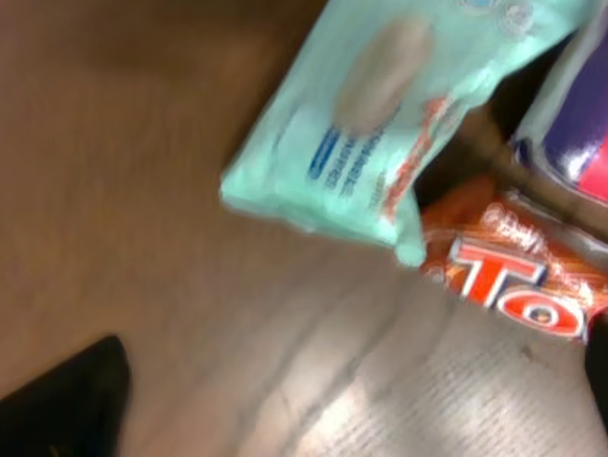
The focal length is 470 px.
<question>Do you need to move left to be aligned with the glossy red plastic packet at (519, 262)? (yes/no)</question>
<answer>No.</answer>
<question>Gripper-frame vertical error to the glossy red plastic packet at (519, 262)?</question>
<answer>Down: 2.3 cm.</answer>
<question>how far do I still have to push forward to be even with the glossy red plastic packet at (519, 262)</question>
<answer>7.4 cm.</answer>
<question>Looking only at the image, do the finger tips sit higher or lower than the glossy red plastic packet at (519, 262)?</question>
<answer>Lower.</answer>
